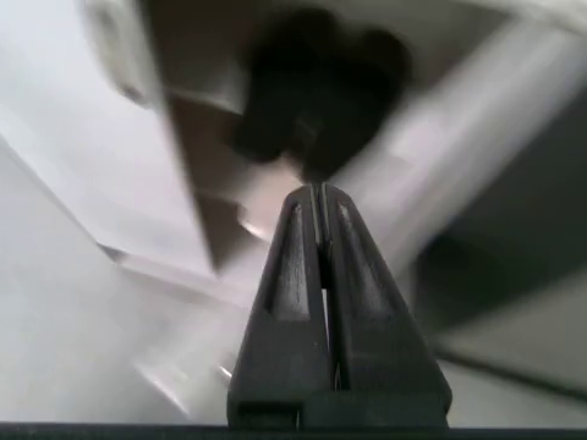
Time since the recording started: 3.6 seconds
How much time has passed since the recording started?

3.6 seconds have passed since the recording started.

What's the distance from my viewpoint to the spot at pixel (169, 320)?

The depth at the spot at pixel (169, 320) is 982 millimeters.

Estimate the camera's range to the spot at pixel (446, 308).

The spot at pixel (446, 308) is at a depth of 739 millimeters.

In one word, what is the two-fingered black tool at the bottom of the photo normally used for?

Gripping

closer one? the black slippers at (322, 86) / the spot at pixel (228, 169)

Depth-wise, of the black slippers at (322, 86) and the spot at pixel (228, 169), the nearer is the black slippers at (322, 86).

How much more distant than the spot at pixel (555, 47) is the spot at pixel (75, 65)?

The spot at pixel (75, 65) is farther from the camera than the spot at pixel (555, 47) by 137 millimeters.

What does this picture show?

A blurry view past a gripper shows an open white cabinet with a pair of dark objects, possibly footwear, inside.

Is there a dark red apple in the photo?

No, there isn't one.

